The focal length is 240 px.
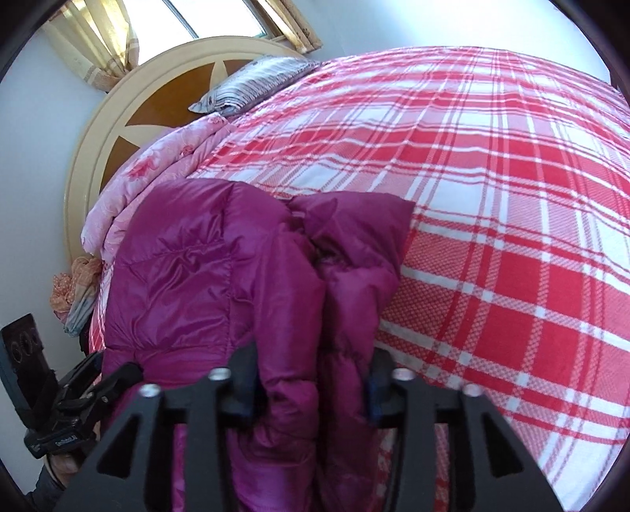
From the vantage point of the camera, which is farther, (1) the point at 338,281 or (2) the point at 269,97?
(2) the point at 269,97

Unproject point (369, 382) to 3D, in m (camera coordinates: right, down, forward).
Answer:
(0.023, 0.042, 0.080)

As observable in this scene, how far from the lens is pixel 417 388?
0.226 ft

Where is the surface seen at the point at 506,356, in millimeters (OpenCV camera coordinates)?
(109, 48, 91)

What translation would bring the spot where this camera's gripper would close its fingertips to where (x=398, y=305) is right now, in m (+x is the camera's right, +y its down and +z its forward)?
(0.056, -0.014, 0.014)

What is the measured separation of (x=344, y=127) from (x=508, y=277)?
30.7 cm

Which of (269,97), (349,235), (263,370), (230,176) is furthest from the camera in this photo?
(269,97)

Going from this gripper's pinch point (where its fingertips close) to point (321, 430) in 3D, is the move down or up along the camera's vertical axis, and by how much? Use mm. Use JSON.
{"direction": "down", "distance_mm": 31}

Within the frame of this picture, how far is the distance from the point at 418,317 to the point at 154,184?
0.69 metres

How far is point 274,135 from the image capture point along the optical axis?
425mm

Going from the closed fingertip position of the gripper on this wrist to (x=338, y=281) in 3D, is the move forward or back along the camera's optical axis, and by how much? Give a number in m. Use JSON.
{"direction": "back", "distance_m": 0.030}

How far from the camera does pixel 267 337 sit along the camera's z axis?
84 millimetres

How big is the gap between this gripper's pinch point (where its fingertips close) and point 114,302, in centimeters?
16.2

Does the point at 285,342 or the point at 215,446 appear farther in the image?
the point at 285,342

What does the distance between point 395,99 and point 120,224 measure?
2.288ft

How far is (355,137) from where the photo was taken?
11.30 inches

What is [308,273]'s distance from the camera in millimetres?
92

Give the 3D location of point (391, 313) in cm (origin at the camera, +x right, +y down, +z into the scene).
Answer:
(5.2, 2.8, 14.2)

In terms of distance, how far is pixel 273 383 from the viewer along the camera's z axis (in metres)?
0.08

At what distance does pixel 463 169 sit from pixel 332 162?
5.99 inches

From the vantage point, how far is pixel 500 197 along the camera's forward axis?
0.476 feet

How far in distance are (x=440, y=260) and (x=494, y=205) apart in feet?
0.24

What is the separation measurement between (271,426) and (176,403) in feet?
0.11

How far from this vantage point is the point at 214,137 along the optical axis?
2.023 ft

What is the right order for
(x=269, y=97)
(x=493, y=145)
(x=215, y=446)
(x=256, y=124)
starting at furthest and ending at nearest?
(x=269, y=97), (x=256, y=124), (x=493, y=145), (x=215, y=446)

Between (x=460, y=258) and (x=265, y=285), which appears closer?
(x=265, y=285)

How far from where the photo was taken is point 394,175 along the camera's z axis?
0.21m
